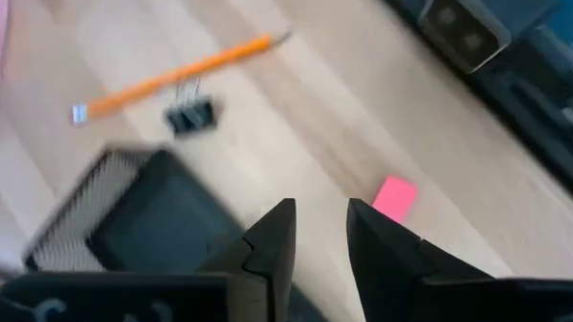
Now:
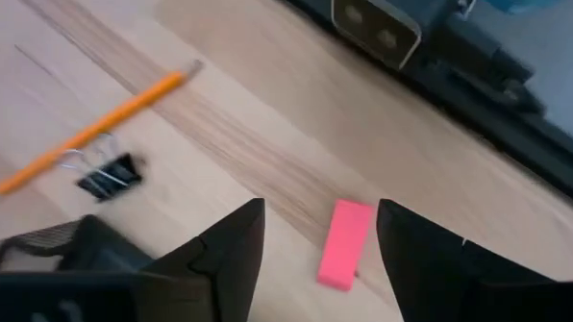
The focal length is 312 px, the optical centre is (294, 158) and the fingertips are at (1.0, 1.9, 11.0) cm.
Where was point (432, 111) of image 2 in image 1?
[488, 116]
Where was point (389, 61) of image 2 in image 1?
[464, 63]
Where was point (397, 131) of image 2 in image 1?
[453, 127]
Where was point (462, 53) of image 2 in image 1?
[537, 66]
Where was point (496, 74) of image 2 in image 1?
[563, 91]
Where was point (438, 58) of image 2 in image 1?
[510, 68]
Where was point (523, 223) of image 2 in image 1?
[550, 230]
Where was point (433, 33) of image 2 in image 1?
[518, 44]
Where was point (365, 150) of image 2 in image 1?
[421, 137]
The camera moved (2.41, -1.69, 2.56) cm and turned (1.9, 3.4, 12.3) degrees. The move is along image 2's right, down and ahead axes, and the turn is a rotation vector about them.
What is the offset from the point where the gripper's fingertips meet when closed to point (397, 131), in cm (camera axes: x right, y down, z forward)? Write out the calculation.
In image 1: (453, 127)
Lens distortion: small
Corrected for the turn = (453, 127) rotated by (-1.9, -3.4, -12.3) degrees = (421, 108)
Disparity in x = 421 - 397 = 24 px
Pixels from centre = 421 - 294 = 127 px
Depth = (focal length * move right - pixels from centre * move ahead) / disparity = (312 * 2.41 - 127 * 2.56) / 24 = (751.92 - 325.12) / 24 = 426.8 / 24 = 17.8 cm
Right of the camera = (x - centre x) * depth / focal length = (397 - 294) * 17.8 / 312 = 5.9 cm
Down from the camera = (y - centre y) * depth / focal length = (131 - 158) * 17.8 / 312 = -1.5 cm
From the fingertips = (right, down, depth) - fingertips = (5.9, -1.5, 17.8) - (1.0, 1.9, 11.0) = (4.9, -3.4, 6.8) cm
Would closing now pinch that exact spot? no
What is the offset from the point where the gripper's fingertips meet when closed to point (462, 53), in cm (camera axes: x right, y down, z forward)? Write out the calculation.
In image 1: (537, 66)
Lens distortion: small
Corrected for the turn = (537, 66) rotated by (-1.9, -3.4, -12.3) degrees = (484, 36)
Disparity in x = 484 - 462 = 22 px
Pixels from centre = 484 - 294 = 190 px
Depth = (focal length * move right - pixels from centre * move ahead) / disparity = (312 * 2.41 - 190 * 2.56) / 22 = (751.92 - 486.4) / 22 = 265.52 / 22 = 12.1 cm
Right of the camera = (x - centre x) * depth / focal length = (462 - 294) * 12.1 / 312 = 6.5 cm
Down from the camera = (y - centre y) * depth / focal length = (53 - 158) * 12.1 / 312 = -4.1 cm
From the fingertips = (right, down, depth) - fingertips = (6.5, -4.1, 12.1) - (1.0, 1.9, 11.0) = (5.5, -6.0, 1.1) cm
Would closing now pinch that exact spot? no
